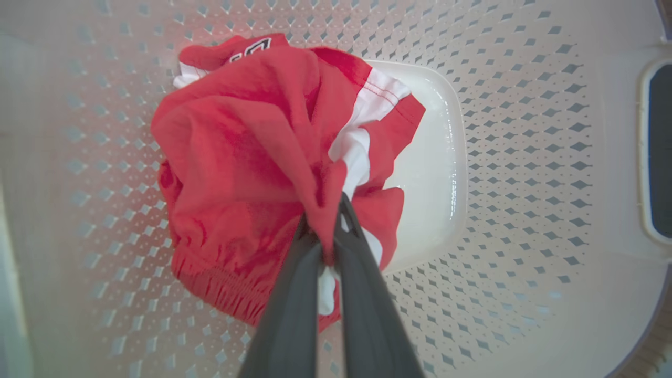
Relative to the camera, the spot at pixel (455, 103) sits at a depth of 244 mm.
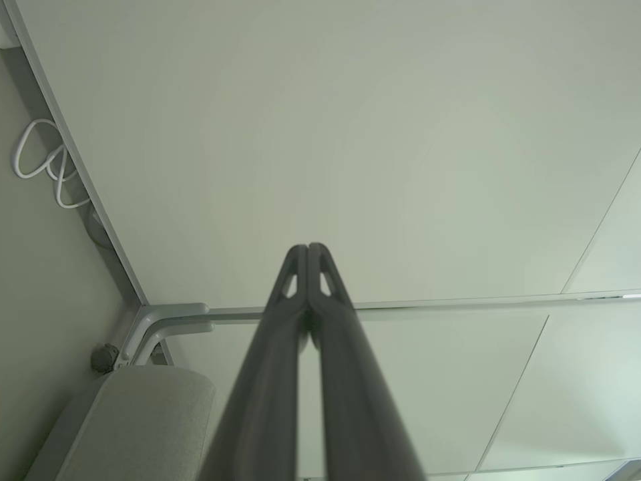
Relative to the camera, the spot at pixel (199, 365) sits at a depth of 1093 mm.
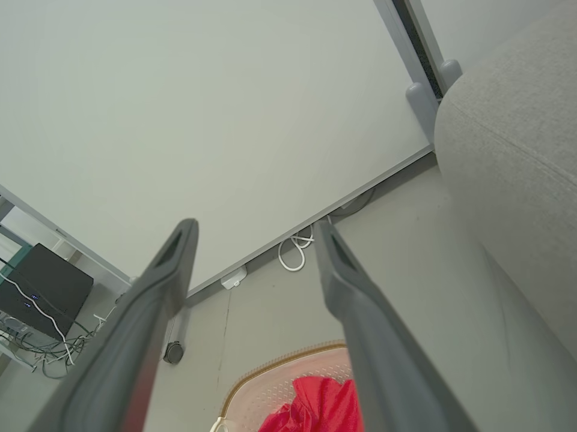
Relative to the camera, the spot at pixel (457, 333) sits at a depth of 524 mm.
